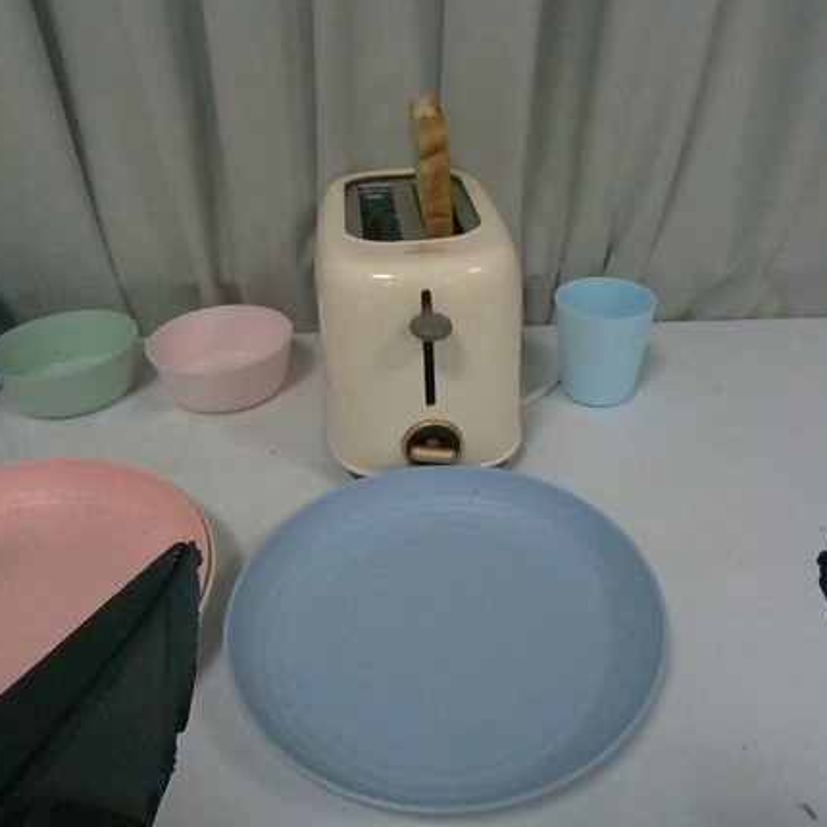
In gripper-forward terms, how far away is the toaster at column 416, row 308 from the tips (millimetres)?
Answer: 332
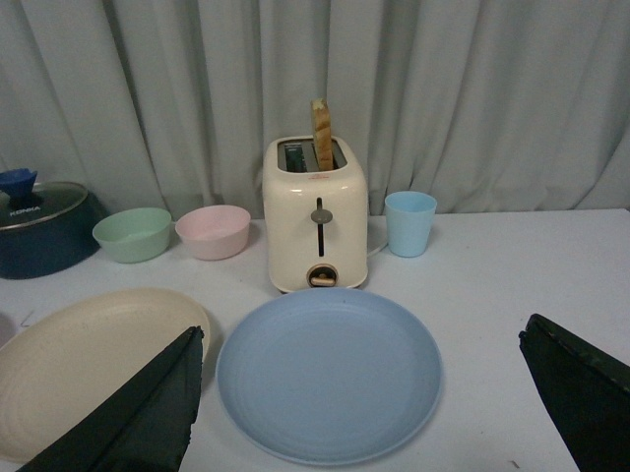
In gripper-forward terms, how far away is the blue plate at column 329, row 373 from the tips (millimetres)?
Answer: 208
